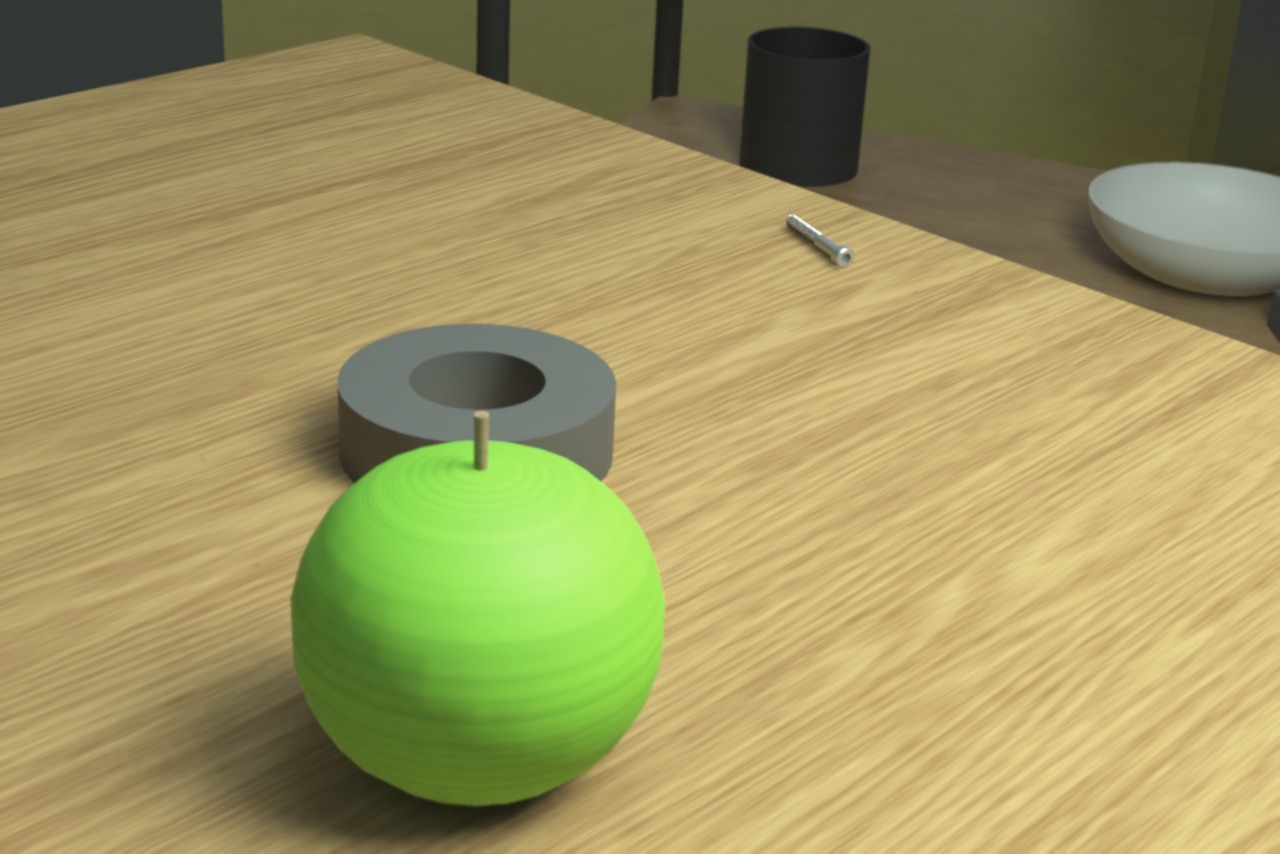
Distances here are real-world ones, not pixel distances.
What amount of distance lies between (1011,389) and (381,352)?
16.5cm

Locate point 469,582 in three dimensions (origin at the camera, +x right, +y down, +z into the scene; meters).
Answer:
(-0.027, 0.025, 0.320)

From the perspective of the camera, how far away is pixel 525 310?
1.807ft

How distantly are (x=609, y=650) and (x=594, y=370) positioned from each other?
15.3 centimetres

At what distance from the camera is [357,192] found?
62.8cm

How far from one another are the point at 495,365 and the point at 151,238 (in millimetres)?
156

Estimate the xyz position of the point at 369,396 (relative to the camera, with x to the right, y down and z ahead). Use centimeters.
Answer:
(-6.2, -0.7, 45.5)

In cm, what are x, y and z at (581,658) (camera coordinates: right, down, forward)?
(-1.0, 3.8, 32.5)

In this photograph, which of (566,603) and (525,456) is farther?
(525,456)

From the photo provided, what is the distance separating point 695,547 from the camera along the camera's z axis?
43.8 centimetres

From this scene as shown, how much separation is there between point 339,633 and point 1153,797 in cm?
15.2

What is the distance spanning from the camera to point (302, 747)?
36.6cm

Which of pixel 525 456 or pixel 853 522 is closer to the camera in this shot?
pixel 525 456

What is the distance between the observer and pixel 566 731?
32.8 centimetres

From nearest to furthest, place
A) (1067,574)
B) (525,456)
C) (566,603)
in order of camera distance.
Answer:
(566,603) → (525,456) → (1067,574)

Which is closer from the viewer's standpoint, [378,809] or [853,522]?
[378,809]

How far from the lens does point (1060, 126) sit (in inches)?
139.68

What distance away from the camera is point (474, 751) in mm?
324

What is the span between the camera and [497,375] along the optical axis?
0.48 metres

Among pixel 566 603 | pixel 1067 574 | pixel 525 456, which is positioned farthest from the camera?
pixel 1067 574

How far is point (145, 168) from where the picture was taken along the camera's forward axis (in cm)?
63.9

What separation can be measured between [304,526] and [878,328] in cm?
18.7

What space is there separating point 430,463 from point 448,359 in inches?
5.52
